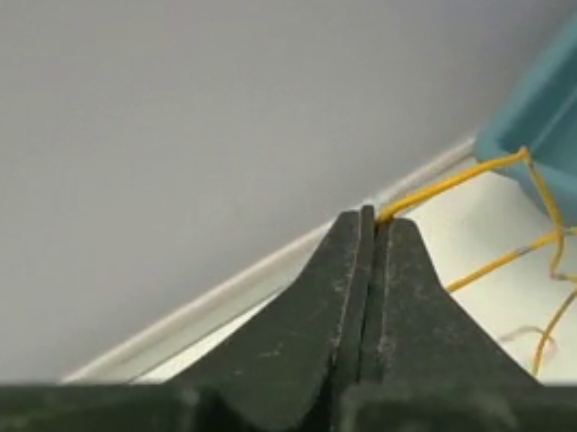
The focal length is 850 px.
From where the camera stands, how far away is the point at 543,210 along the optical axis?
679 millimetres

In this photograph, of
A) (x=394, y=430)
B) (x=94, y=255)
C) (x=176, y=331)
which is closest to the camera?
(x=394, y=430)

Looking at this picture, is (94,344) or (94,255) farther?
(94,344)

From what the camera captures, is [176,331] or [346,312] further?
[176,331]

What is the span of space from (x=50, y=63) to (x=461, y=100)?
36.7 centimetres

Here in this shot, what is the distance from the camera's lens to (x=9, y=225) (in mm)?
647

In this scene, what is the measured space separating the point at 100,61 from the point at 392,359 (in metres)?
0.544

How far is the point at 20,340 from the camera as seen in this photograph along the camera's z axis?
0.715 m

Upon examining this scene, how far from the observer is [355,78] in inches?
27.53

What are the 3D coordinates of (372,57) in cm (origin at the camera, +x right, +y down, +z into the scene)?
(7.0, -13.2, 69.4)

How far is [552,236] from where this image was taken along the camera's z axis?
0.665 metres

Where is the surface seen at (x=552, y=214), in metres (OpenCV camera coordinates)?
(0.202, 0.000, 0.631)

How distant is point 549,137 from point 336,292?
0.618 m

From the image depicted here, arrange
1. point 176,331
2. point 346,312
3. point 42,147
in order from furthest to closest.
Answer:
point 176,331 → point 42,147 → point 346,312

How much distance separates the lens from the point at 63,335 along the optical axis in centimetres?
73.1

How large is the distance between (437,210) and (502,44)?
16.5 cm

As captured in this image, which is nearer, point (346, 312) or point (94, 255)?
point (346, 312)

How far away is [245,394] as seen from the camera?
76 mm

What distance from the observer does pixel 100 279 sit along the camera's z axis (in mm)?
711

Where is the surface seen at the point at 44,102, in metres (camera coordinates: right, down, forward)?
(-0.164, -0.078, 0.599)

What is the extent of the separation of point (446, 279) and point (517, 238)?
0.227 ft

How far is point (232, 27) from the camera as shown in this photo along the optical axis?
0.623 meters

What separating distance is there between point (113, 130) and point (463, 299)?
0.969 ft
